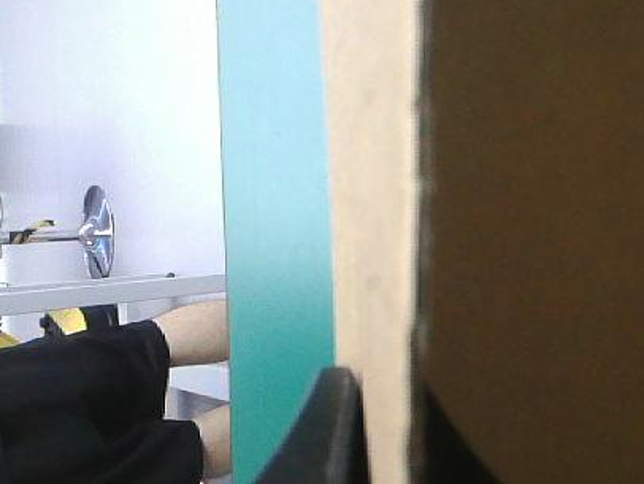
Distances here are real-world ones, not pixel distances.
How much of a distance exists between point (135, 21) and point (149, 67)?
19.9 cm

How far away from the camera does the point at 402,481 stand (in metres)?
0.084

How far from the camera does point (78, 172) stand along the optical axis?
128.63 inches

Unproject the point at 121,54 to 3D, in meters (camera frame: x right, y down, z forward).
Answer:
(-0.716, -0.672, 2.838)

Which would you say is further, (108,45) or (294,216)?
(108,45)

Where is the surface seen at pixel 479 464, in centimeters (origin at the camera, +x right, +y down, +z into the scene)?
(1.8, 2.5, 8.7)

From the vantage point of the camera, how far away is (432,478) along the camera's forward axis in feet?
0.276

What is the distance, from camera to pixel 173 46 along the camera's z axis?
2.489 m

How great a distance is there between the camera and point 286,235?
0.509 m

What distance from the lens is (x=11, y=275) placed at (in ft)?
12.547

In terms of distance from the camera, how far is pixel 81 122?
3209mm

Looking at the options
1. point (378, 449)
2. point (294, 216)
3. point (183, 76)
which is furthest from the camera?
point (183, 76)

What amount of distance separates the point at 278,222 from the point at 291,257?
2.7 centimetres

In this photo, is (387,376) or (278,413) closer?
(387,376)

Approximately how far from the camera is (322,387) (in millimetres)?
108

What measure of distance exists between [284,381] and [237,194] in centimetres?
13.7

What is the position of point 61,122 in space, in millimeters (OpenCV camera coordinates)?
(-1112, -511, 3417)

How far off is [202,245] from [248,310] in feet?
6.044

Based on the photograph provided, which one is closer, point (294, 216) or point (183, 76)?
point (294, 216)

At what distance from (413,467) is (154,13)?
2.683 m

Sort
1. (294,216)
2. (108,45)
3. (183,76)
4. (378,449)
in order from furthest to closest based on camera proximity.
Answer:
(108,45) > (183,76) > (294,216) > (378,449)

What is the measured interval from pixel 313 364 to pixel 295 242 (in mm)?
77

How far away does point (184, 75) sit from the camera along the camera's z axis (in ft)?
7.987
